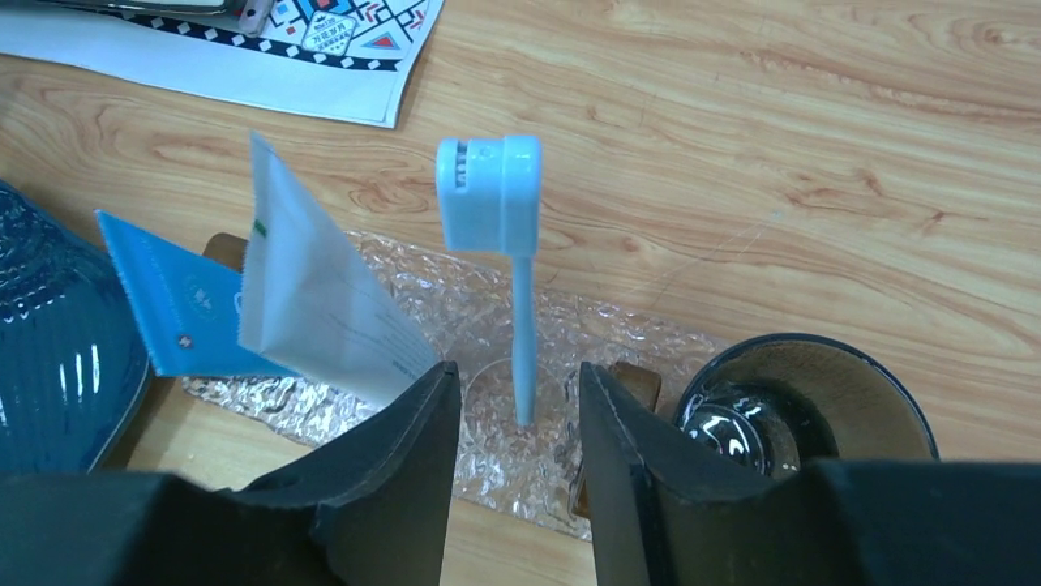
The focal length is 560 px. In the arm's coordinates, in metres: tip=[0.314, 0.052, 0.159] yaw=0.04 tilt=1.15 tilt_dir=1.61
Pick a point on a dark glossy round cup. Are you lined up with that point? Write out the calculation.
Dark glossy round cup: at (792, 401)
Where the gripper would land if lowered vertically: (514, 418)
Offset right in the image ≈ 0.110 m
Offset up in the image ≈ 0.000 m
Image right, in the arm's axes = (cos(yaw), sin(yaw)) = (cos(0.04), sin(0.04)) = (0.999, 0.040)
Image up, in the arm's axes = (-sin(yaw), cos(yaw)) = (-0.040, 0.999)
Move = offset right · image right + offset up · image up = 0.110 · (0.999, 0.040) + 0.000 · (-0.040, 0.999) = (0.110, 0.004) m
Target = tip + move = (0.314, 0.052) + (0.110, 0.004) = (0.424, 0.056) m
Distance to move = √(0.110² + 0.004²) = 0.110 m
Lined up (within 0.02 m)? 0.110 ≥ 0.02, so no
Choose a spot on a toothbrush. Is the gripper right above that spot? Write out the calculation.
Toothbrush: at (489, 169)
Where the gripper would land if lowered vertically: (514, 418)
Offset right in the image ≈ 0.001 m
Offset up in the image ≈ 0.033 m
Image right, in the arm's axes = (cos(yaw), sin(yaw)) = (cos(0.04), sin(0.04)) = (0.999, 0.040)
Image up, in the arm's axes = (-sin(yaw), cos(yaw)) = (-0.040, 0.999)
Move = offset right · image right + offset up · image up = 0.001 · (0.999, 0.040) + 0.033 · (-0.040, 0.999) = (0.000, 0.033) m
Target = tip + move = (0.314, 0.052) + (0.000, 0.033) = (0.314, 0.085) m
Distance to move = √(0.000² + 0.033²) = 0.033 m
Lined up (within 0.02 m)? 0.033 ≥ 0.02, so no
